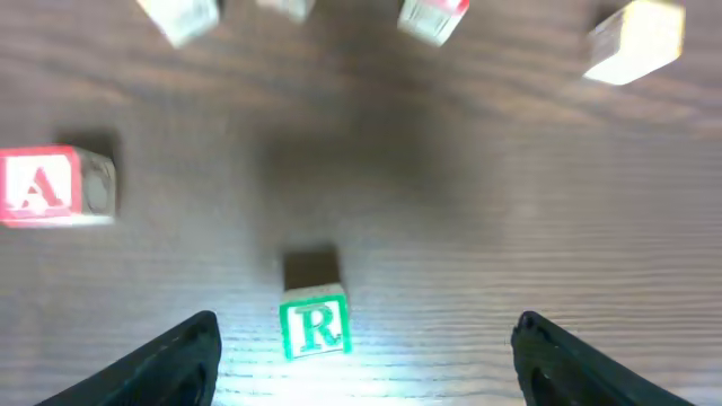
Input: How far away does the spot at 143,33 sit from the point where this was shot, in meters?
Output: It's roughly 0.191 meters from the lens.
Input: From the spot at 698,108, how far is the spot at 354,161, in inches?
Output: Just about 8.9 inches.
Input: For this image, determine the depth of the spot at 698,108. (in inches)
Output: The spot at 698,108 sits about 9.2 inches away.
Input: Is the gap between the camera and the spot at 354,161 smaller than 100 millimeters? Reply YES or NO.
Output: NO.
